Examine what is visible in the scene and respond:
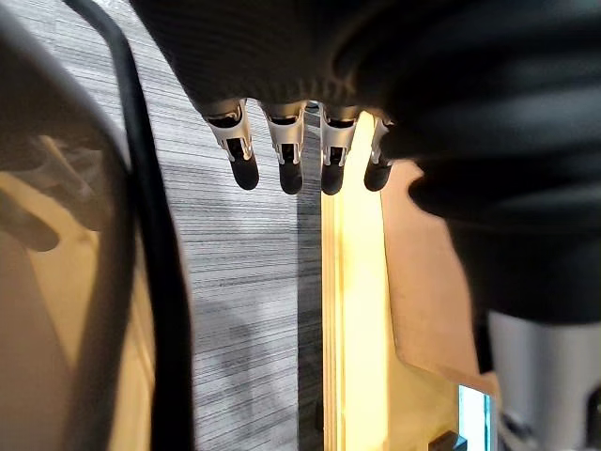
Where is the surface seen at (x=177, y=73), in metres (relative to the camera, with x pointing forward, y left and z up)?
(0.078, 0.036, 0.044)

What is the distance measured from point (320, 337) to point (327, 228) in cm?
34.9

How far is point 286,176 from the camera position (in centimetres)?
16.8

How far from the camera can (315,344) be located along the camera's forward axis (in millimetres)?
776

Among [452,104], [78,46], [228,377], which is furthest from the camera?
[228,377]

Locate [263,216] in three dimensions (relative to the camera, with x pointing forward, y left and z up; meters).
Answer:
(0.683, 0.110, 0.044)

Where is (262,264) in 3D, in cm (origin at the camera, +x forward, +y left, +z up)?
(68.3, 11.2, -7.1)

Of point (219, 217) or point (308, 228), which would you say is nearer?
point (219, 217)

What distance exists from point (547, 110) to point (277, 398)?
0.794m

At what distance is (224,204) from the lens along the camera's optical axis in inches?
24.73

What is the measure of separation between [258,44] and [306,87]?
1.7 cm

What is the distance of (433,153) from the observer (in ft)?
0.196

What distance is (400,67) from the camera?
0.056 metres

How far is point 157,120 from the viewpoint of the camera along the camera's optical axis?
21.65 inches

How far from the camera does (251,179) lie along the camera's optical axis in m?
0.162

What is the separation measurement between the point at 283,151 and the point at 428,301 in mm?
531

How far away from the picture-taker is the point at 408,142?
0.063 meters

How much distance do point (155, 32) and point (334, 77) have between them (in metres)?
0.043

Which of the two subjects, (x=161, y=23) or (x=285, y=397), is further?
(x=285, y=397)

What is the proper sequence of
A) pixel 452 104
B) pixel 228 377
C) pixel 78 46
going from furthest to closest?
pixel 228 377 > pixel 78 46 > pixel 452 104

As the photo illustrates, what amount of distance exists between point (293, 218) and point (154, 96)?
388 mm

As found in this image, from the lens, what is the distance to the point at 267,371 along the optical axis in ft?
2.263
